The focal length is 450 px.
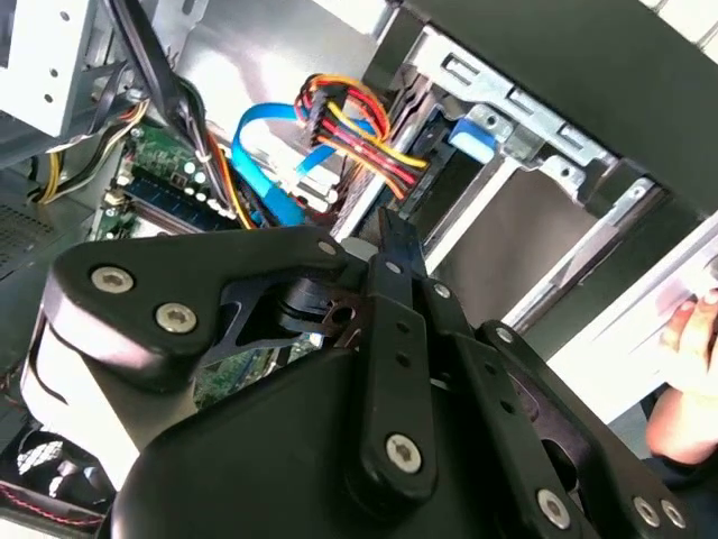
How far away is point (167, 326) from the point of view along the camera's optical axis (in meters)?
0.071

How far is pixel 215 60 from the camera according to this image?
0.301 meters

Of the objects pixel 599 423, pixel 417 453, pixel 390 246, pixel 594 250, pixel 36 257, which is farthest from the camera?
pixel 36 257

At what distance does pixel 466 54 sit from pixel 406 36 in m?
0.019

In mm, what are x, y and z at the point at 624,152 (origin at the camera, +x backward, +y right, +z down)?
(-146, 89, -38)

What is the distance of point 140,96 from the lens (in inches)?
10.62

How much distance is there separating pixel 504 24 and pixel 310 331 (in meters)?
0.105

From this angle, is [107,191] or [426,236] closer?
[426,236]

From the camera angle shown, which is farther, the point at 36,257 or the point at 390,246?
the point at 36,257

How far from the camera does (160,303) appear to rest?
7.5 centimetres

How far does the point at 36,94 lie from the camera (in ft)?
0.520

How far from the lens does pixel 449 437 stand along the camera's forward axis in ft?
0.273

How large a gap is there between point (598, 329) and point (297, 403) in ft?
1.311

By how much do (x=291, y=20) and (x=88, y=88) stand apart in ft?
0.425

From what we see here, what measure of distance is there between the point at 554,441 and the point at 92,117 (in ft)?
0.888

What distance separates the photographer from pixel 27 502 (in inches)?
11.75

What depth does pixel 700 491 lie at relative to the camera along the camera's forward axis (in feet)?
1.585

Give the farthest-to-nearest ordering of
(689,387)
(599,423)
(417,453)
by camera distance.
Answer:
(689,387)
(599,423)
(417,453)

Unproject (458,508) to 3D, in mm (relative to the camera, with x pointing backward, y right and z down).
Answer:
(-70, 16, 38)

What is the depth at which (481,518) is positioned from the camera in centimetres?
7.0

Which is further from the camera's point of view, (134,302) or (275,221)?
(275,221)

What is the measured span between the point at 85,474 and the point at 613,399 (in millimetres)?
471

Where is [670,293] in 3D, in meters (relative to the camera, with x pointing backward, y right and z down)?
(-0.376, 0.267, 0.024)
